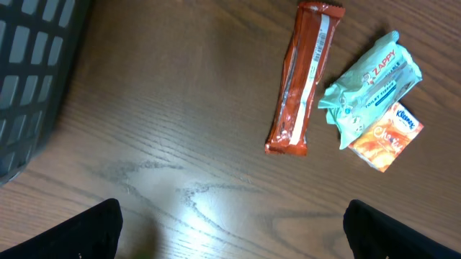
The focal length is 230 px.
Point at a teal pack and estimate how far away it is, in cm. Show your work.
Position in the image: (383, 75)
Opposite edges: (349, 69), (386, 109)
Span in pixels = sqrt((386 - 349)^2 + (109 - 69)^2) = 54 px
Real span: about 6.1 cm
Distance from the camera = focal length * real span / span in pixels = 230 * 6.1 / 54 = 26.0 cm
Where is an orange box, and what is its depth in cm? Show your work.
Position in the image: (378, 147)
Opposite edges: (365, 160), (408, 112)
Span in pixels = sqrt((408 - 365)^2 + (160 - 112)^2) = 64 px
Real span: about 7.3 cm
Distance from the camera = focal length * real span / span in pixels = 230 * 7.3 / 64 = 26.2 cm
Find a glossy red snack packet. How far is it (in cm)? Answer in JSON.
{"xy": [319, 15], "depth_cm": 25.3}
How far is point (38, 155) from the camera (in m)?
0.270
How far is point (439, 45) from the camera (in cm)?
28.8
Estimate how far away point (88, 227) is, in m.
0.077
